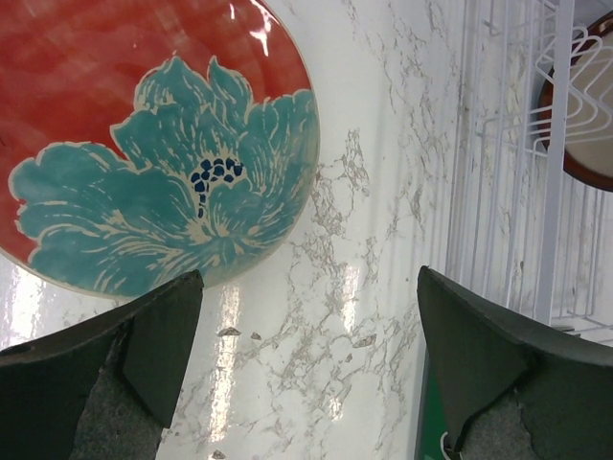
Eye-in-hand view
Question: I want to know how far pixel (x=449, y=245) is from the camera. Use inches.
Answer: Approximately 15in.

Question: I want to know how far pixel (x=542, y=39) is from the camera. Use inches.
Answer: Approximately 18in.

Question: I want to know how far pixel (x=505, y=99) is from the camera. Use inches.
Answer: Approximately 17in.

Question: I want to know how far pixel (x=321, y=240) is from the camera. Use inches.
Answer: Approximately 12in.

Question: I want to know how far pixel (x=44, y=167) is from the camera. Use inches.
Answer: Approximately 8in.

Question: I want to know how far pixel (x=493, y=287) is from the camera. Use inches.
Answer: Approximately 17in.

